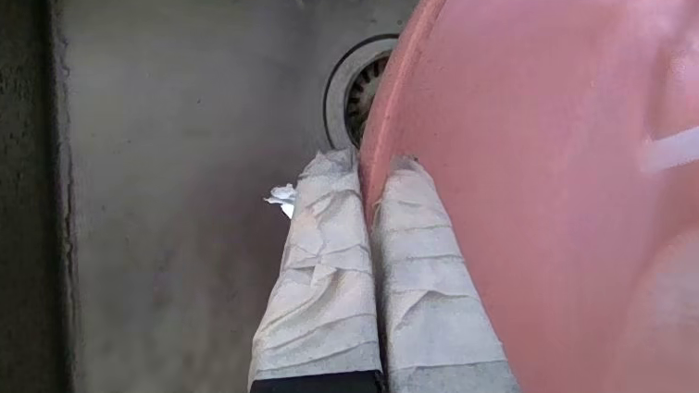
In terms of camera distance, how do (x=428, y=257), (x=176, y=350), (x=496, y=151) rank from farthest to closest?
(x=176, y=350) > (x=496, y=151) > (x=428, y=257)

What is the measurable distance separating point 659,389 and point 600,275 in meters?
0.045

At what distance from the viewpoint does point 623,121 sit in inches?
7.48

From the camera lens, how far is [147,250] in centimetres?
39.9

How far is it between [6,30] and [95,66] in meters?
0.096

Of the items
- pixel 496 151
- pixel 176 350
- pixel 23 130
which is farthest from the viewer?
pixel 176 350

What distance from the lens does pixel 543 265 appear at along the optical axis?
183mm

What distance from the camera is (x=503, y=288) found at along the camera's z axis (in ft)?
0.576

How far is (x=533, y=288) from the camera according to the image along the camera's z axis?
181 millimetres

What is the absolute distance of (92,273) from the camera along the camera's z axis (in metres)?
0.386

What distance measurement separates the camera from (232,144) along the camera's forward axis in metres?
0.426

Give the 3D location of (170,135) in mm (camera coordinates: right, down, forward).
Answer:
(-124, -43, 412)

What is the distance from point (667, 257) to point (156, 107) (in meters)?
0.325

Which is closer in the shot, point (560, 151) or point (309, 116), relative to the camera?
point (560, 151)

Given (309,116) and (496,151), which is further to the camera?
(309,116)

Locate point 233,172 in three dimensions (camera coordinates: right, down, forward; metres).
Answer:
(-0.082, -0.017, 0.424)

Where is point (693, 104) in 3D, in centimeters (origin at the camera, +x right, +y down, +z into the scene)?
(10.7, -2.9, 19.7)

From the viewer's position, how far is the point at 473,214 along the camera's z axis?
167 mm

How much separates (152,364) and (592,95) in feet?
1.055

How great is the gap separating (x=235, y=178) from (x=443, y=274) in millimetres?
339

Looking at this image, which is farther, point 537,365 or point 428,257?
point 537,365

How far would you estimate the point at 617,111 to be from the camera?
0.618 feet

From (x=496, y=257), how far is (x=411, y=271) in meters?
0.079
